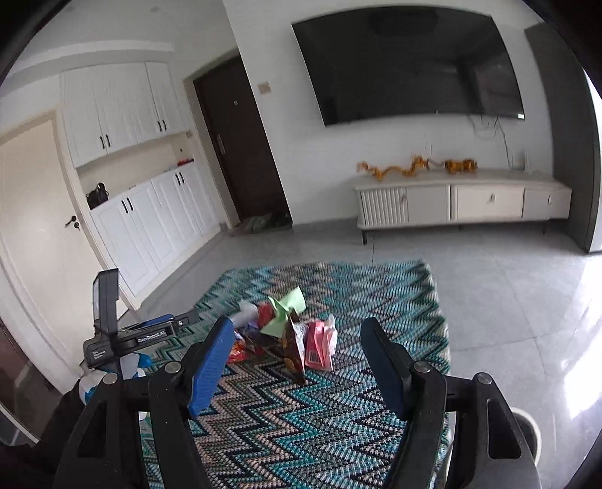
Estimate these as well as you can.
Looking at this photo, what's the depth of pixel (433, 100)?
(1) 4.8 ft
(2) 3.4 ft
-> 2
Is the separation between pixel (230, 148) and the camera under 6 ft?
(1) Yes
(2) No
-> 2
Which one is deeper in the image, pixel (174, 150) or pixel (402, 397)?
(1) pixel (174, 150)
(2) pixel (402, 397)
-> 1
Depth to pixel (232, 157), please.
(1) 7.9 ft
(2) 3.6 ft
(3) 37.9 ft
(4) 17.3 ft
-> 1
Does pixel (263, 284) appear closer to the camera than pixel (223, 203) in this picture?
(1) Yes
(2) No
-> 1
